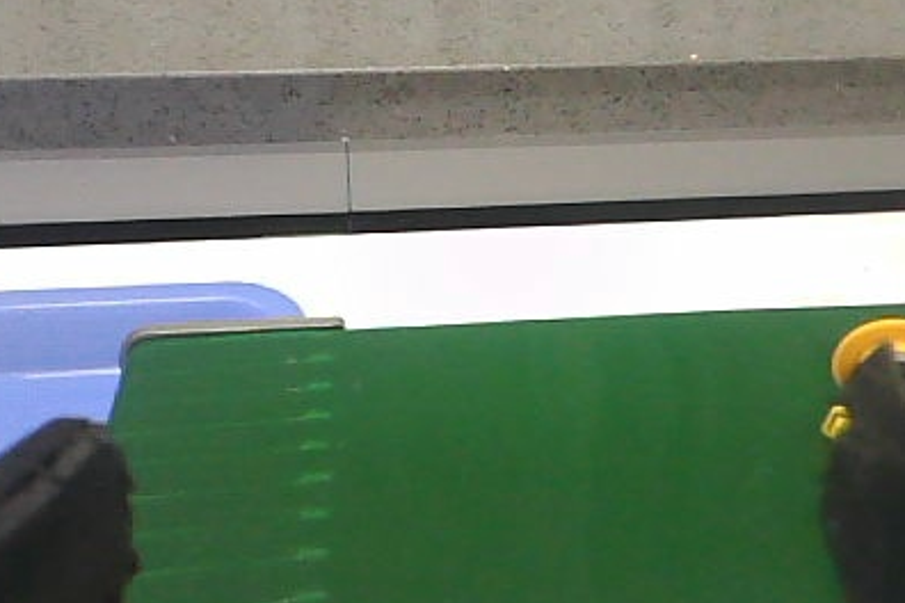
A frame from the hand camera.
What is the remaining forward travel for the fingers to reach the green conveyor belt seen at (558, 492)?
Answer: 196 mm from the fingertips.
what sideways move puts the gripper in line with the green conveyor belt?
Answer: Roughly 27 mm to the right for the green conveyor belt.
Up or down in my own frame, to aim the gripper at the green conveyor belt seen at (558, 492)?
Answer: To aim directly at the green conveyor belt seen at (558, 492), the end effector must shift, in its own frame, down.
